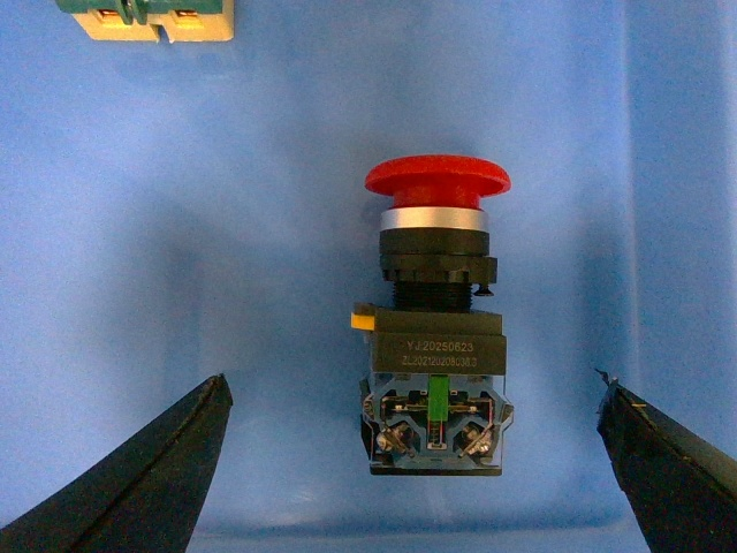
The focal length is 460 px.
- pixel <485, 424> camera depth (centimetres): 10.3
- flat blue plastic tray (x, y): <174, 255>
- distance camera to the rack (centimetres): rack not visible
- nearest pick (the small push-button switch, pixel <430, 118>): small push-button switch
